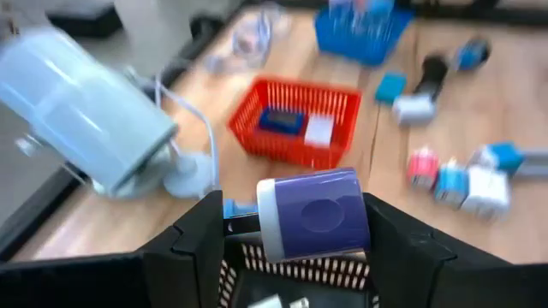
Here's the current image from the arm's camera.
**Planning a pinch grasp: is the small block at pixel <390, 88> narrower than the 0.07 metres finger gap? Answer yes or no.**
yes

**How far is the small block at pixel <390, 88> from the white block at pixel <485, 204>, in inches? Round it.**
9 inches

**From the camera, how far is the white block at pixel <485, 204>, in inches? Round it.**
11 inches

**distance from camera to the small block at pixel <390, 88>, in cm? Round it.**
43 centimetres

